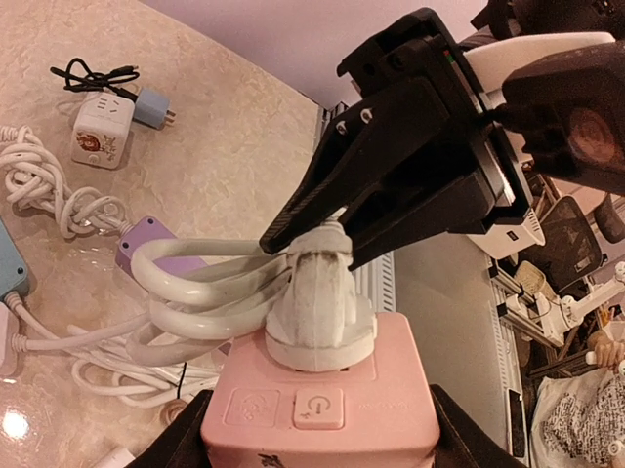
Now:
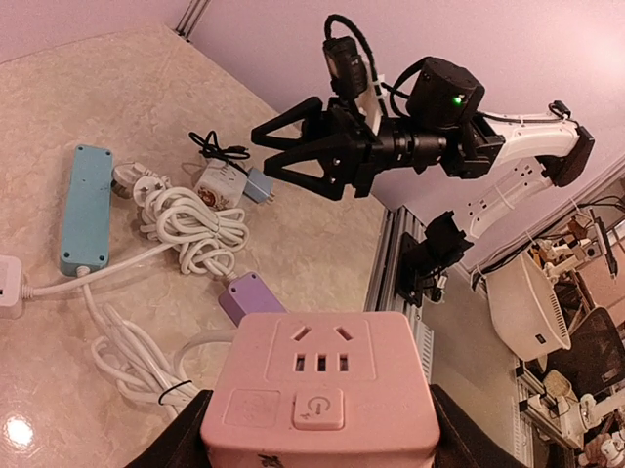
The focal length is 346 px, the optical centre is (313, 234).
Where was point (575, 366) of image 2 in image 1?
[546, 253]
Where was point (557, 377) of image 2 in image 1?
[529, 269]
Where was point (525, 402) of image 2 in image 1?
[504, 305]
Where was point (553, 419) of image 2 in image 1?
[533, 320]
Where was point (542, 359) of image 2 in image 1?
[514, 254]
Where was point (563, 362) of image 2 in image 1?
[533, 250]
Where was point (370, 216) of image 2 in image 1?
[301, 119]
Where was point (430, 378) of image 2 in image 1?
[395, 299]
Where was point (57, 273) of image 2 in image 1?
out of view
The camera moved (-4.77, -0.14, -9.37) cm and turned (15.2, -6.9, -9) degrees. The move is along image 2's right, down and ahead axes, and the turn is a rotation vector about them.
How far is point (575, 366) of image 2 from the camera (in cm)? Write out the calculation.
Match in image 1: (546, 253)
Lens distortion: too large to triangulate
Estimated depth ≈ 143.5 cm
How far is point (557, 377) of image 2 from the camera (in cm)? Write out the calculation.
Match in image 1: (529, 269)
Lens distortion: too large to triangulate
Estimated depth ≈ 137.5 cm
